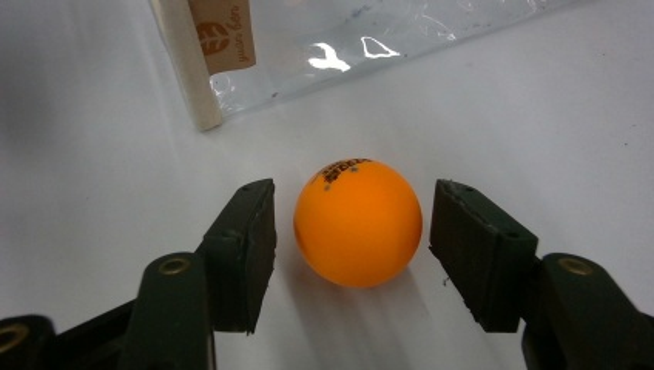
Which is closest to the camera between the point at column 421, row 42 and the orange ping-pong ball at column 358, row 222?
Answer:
the orange ping-pong ball at column 358, row 222
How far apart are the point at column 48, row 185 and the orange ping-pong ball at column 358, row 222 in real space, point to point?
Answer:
4.9 inches
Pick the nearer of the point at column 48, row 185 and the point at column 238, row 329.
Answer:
the point at column 238, row 329
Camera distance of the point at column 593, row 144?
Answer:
5.5 inches
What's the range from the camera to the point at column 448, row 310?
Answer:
4.6 inches
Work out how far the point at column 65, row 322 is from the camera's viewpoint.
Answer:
4.4 inches
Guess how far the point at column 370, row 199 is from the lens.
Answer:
3.5 inches
